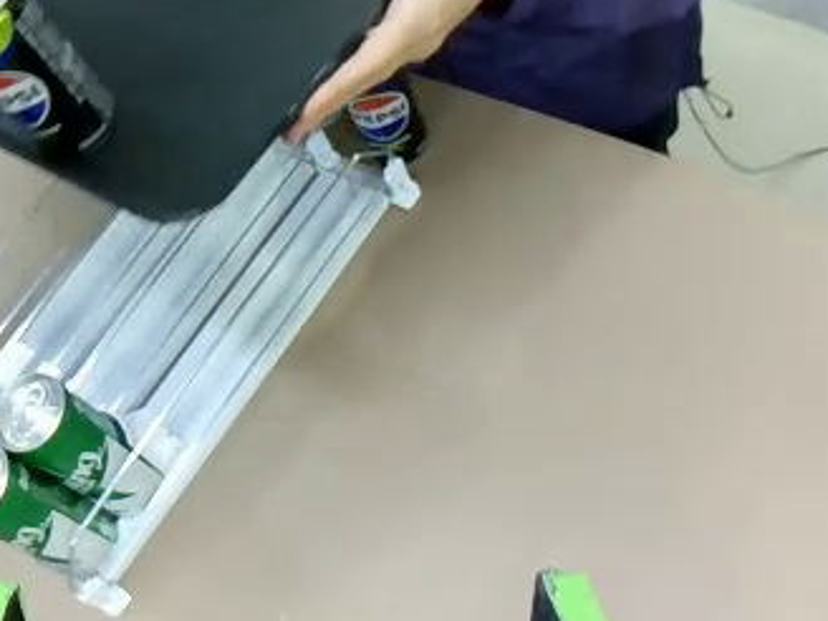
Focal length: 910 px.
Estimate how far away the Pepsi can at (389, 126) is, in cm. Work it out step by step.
True size: about 4.5 cm
Opposite edges: (364, 139), (418, 112)
Size in the image = sqrt((418 - 364)^2 + (139 - 112)^2) = 60 px
Depth = focal length * true size / size in the image = 910 * 4.5 / 60 = 68.2 cm
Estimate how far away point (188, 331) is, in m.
0.680
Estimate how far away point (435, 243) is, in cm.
65.2
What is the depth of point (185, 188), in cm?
48.0
